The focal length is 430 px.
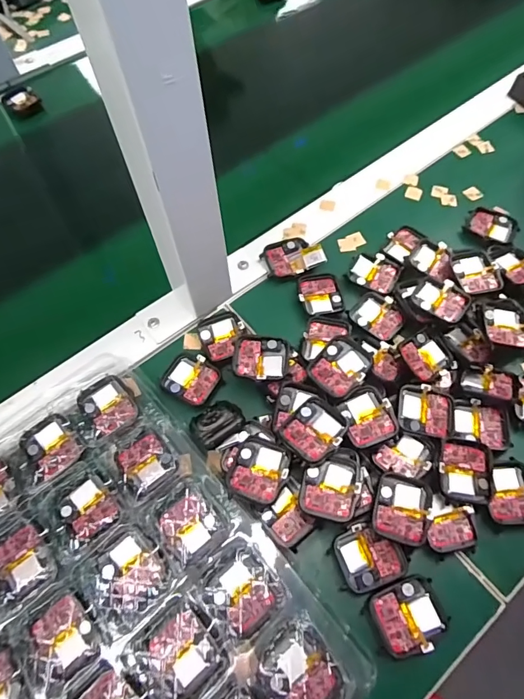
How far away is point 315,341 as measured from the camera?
35.2cm

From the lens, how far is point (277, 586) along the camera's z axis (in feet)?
0.905

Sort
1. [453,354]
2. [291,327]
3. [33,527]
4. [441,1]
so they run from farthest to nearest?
[441,1]
[291,327]
[453,354]
[33,527]

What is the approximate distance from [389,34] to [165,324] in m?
1.899

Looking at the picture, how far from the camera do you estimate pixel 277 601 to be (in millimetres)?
272

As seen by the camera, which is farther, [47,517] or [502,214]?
[502,214]

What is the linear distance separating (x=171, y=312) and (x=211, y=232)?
0.328ft

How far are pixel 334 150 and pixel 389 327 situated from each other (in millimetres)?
1416

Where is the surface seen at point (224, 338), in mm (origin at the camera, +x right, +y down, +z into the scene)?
(-31, -10, 365)

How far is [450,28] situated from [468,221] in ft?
5.528

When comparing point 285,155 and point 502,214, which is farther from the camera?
point 285,155

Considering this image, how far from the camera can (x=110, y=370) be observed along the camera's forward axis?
0.346m

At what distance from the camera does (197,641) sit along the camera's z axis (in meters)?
0.263

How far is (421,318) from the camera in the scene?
352 mm

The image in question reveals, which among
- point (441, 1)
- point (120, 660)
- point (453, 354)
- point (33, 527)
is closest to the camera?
point (120, 660)

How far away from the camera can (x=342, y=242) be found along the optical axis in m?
0.415

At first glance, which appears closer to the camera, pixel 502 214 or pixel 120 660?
pixel 120 660

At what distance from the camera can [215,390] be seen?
0.345 m

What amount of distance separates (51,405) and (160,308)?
0.117 m

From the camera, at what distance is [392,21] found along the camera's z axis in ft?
5.486

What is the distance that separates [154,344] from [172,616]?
0.201m

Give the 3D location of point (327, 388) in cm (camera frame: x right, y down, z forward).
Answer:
(4.8, 2.9, 31.7)

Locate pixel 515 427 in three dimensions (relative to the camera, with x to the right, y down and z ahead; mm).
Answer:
(190, 59, 324)
